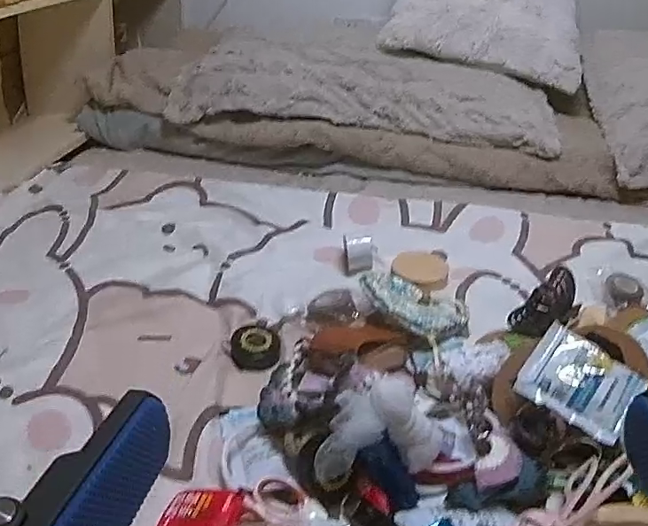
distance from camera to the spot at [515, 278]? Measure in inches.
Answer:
24.4 inches.
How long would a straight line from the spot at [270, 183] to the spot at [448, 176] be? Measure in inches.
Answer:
11.2 inches.
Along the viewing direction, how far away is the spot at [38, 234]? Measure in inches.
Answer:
26.3 inches.
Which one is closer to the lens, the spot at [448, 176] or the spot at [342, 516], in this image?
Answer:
The spot at [342, 516].
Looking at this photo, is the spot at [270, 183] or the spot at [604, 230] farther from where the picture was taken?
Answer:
The spot at [270, 183].
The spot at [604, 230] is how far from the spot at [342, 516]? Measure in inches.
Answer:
22.3 inches.
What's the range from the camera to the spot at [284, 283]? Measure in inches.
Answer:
24.3 inches.
